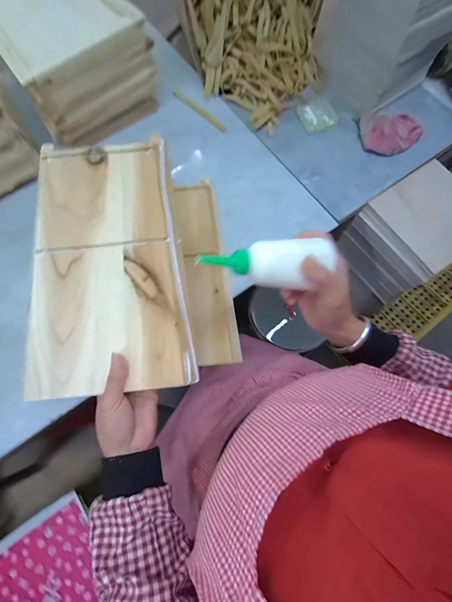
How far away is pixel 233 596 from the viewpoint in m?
0.169

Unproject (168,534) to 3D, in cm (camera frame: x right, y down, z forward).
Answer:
(-6.5, 26.3, 30.2)

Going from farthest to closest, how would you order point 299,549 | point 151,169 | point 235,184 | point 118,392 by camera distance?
point 235,184
point 151,169
point 118,392
point 299,549

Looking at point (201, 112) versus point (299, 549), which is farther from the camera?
point (201, 112)

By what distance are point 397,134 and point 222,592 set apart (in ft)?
2.477

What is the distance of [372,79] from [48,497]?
1701 mm

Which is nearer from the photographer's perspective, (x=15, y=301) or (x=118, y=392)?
(x=118, y=392)

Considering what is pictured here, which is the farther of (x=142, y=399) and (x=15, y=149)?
(x=15, y=149)

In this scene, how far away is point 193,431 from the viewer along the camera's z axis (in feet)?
1.809

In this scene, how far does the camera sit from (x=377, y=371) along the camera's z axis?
0.875 ft

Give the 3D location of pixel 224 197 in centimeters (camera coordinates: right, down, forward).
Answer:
(-0.3, -22.2, 57.3)

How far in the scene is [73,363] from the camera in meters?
0.345

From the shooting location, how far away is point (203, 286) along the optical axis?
48.1cm

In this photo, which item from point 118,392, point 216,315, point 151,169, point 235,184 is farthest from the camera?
point 235,184

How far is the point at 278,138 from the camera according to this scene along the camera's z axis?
590mm

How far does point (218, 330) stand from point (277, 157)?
39.8 cm

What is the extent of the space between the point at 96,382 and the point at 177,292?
0.155 metres

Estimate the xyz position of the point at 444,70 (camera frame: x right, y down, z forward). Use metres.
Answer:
(0.488, -0.517, 0.601)

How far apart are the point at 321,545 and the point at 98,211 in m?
0.434

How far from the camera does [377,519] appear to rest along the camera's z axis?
0.527 feet

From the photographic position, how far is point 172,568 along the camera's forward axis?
0.943ft

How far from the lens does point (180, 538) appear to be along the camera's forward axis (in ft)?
1.027

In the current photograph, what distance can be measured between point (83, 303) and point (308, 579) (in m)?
0.354
